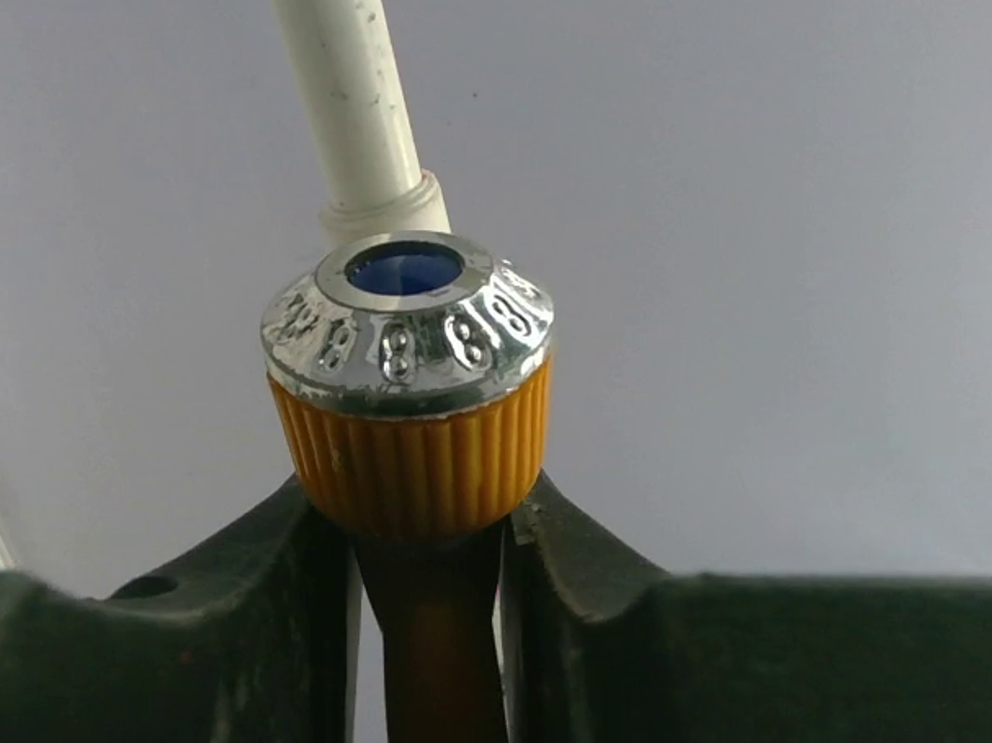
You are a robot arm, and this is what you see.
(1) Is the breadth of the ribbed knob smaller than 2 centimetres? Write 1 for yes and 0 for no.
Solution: 0
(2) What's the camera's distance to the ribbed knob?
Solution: around 8.5 centimetres
